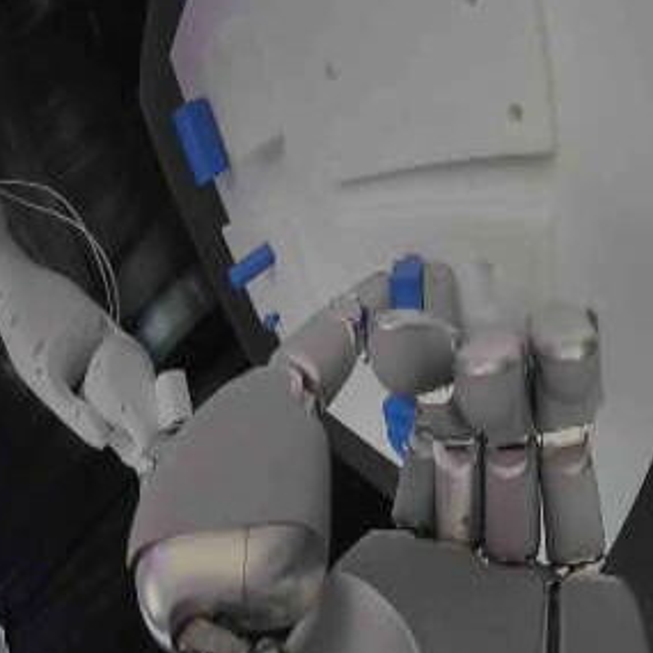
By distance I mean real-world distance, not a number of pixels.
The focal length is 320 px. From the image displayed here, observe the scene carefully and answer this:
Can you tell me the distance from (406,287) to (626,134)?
0.090 meters

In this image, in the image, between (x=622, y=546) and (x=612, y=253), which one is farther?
(x=622, y=546)

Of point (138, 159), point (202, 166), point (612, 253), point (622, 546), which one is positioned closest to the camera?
point (612, 253)

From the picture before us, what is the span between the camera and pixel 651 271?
0.198 feet

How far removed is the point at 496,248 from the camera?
100 mm

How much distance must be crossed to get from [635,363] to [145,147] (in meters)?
1.211

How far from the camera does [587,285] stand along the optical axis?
0.082m

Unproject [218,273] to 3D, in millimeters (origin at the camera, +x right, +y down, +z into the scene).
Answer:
(-192, -76, 541)

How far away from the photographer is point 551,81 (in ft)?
0.208

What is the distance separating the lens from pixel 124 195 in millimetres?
908

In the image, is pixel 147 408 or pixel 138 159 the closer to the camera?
pixel 147 408

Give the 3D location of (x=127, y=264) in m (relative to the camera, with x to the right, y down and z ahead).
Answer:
(-0.679, -0.172, 0.948)

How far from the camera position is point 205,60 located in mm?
216

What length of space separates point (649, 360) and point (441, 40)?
0.377 feet

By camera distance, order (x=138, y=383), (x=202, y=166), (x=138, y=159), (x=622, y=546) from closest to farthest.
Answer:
1. (x=622, y=546)
2. (x=202, y=166)
3. (x=138, y=383)
4. (x=138, y=159)

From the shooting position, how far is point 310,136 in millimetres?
162

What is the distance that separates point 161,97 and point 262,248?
12.02 inches

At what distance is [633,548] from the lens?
10.1cm

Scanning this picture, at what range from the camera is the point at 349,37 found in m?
0.108

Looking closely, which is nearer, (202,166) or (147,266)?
(202,166)

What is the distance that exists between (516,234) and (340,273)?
12.4 cm

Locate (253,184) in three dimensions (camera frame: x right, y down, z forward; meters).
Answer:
(-0.062, -0.094, 0.247)
